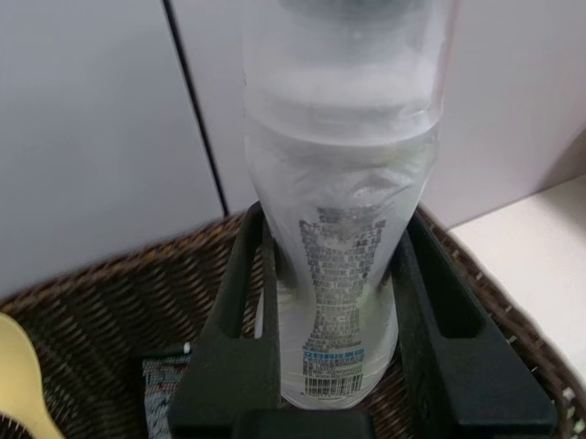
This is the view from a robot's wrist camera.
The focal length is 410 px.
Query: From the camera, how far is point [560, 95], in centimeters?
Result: 31.7 cm
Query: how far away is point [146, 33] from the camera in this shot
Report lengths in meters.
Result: 0.175 m
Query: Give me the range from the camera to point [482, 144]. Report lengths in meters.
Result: 0.318 m
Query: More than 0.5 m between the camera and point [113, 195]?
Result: no
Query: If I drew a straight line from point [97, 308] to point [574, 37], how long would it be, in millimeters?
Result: 362 mm
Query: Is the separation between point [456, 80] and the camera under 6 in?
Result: no
